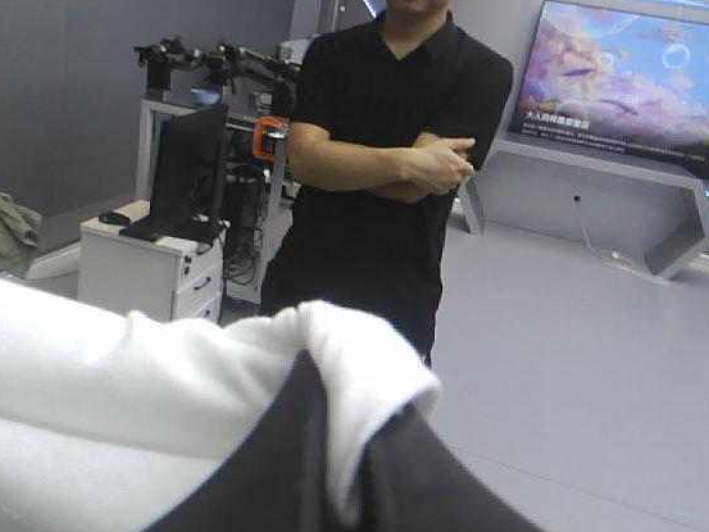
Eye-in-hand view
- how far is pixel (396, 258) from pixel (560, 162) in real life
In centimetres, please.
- They're about 328.7 cm apart.
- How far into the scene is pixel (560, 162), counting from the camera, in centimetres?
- That's 428.2 cm.
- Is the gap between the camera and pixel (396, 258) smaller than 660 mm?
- No
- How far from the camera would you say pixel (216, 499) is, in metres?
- Its depth is about 0.072 m.
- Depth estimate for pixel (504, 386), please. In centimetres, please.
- Pixel (504, 386) sits about 272.6 cm away.
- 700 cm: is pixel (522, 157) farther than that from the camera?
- No
